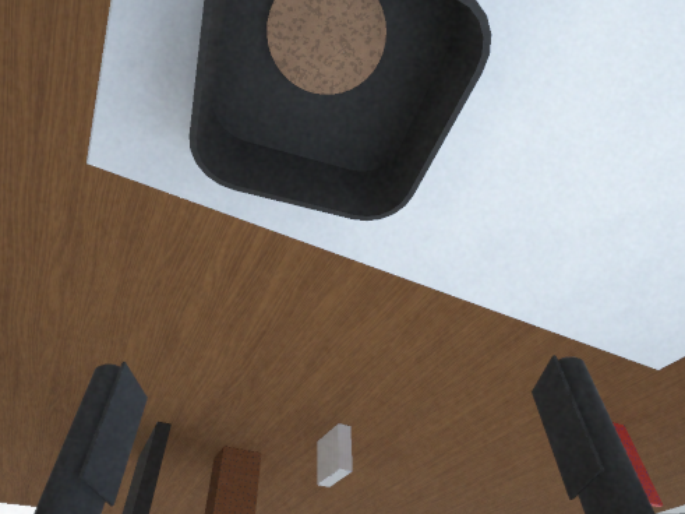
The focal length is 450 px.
Can you tell how far the spot at column 318, row 254 is from the camera? (Unit: cm) Answer in JSON.
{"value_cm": 162}
Looking at this photo, what's the depth of the bin @ column 357, row 126? (Unit: cm) Answer in JSON.
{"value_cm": 39}
Check: the spot at column 173, row 411 nearer than 520 centimeters to camera? Answer in JSON.
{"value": true}
quick q: the coaster @ column 327, row 30 under 21 centimeters from the cam? Answer in JSON.
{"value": false}
